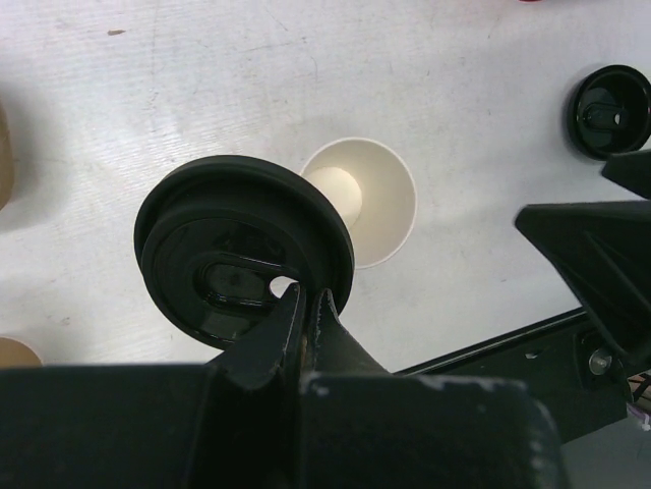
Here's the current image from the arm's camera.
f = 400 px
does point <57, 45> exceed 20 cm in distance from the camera yes
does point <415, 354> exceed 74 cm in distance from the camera no
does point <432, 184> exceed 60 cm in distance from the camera no
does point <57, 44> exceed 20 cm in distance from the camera yes
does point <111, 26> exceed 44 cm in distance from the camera no
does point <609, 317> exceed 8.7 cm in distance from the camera yes
